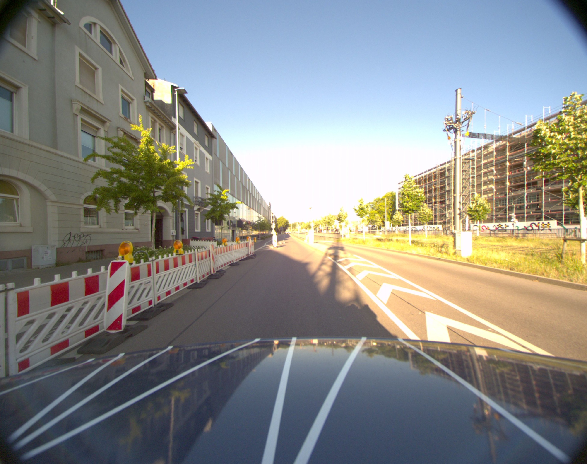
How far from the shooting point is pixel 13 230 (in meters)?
8.06

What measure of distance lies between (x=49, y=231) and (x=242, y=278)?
901 centimetres

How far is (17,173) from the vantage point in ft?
26.1

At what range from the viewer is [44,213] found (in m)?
8.95

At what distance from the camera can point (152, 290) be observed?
420cm

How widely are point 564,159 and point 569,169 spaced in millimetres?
403

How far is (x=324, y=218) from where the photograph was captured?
56819 millimetres

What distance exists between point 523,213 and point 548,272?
49317 mm

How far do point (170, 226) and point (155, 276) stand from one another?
16168 mm

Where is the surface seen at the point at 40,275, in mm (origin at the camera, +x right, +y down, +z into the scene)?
(-9850, 1582, 7991)

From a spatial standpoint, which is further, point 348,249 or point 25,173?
point 348,249

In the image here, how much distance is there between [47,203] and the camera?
8.92m

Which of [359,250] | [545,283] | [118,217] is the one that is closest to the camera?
[545,283]

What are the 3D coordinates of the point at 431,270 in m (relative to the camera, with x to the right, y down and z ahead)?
(5.39, 1.43, 8.09)

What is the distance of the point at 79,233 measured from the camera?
10275 millimetres

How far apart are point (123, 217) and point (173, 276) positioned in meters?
11.4

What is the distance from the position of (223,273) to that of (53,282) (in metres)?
5.47

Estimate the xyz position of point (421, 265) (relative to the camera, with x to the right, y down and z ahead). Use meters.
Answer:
(5.72, 1.39, 9.26)

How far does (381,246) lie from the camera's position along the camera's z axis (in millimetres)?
18602

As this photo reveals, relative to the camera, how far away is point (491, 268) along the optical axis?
24.1ft

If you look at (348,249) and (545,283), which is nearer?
(545,283)

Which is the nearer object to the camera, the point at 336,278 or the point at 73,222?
the point at 336,278

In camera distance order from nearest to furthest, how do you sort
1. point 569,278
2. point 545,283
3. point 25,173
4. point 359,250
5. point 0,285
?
point 545,283
point 569,278
point 0,285
point 25,173
point 359,250
